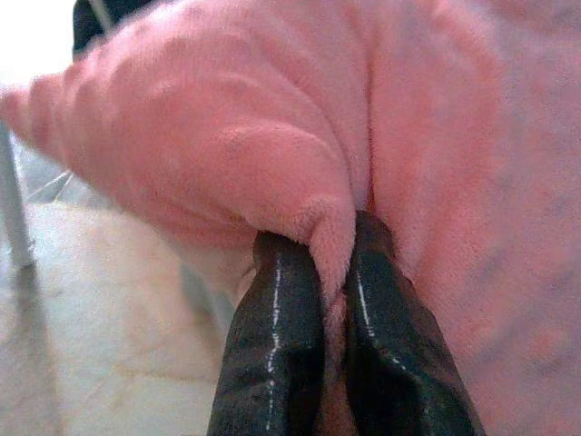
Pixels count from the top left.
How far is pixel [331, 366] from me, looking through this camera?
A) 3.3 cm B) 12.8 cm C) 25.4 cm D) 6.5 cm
D
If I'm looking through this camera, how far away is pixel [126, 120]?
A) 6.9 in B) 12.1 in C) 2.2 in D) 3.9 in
D
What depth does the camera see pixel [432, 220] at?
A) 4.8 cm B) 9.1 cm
B
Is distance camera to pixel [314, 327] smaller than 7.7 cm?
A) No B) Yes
B
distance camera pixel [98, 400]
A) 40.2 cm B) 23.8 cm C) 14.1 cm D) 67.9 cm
A
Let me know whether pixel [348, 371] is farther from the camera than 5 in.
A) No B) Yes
A
